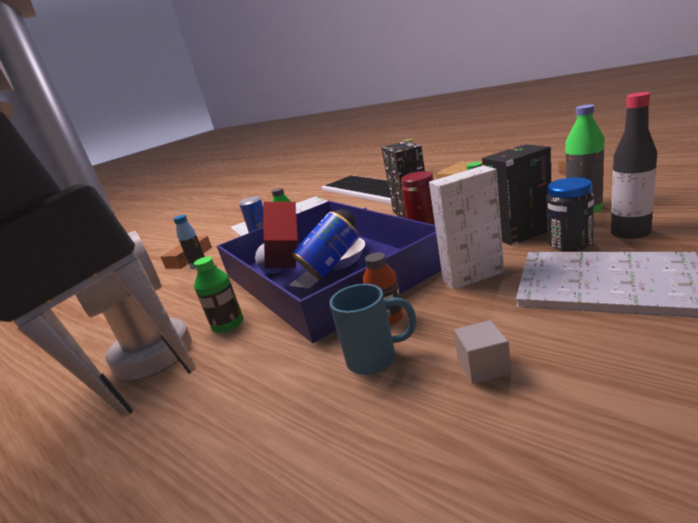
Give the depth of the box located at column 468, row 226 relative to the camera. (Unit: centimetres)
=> 67.3 centimetres
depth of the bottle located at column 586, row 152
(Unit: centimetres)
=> 81.1 centimetres
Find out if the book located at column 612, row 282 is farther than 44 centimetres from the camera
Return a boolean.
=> True
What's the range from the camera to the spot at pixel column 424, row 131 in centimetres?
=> 210.6 centimetres
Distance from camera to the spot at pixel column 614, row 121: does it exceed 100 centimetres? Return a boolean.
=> True
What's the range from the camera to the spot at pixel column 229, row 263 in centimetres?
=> 90.8 centimetres
